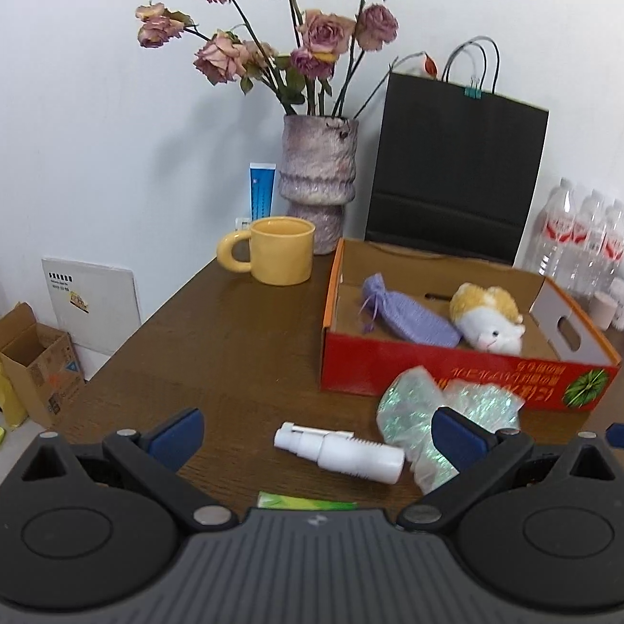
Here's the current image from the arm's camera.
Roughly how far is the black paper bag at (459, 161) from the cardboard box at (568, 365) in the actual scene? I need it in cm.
roughly 34.2cm
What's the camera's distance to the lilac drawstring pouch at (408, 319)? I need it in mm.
roughly 426mm
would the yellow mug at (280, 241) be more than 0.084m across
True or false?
true
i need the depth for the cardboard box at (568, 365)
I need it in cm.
roughly 28.6cm
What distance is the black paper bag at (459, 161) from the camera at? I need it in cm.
roughly 47.3cm
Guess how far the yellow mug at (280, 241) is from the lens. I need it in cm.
roughly 47.5cm
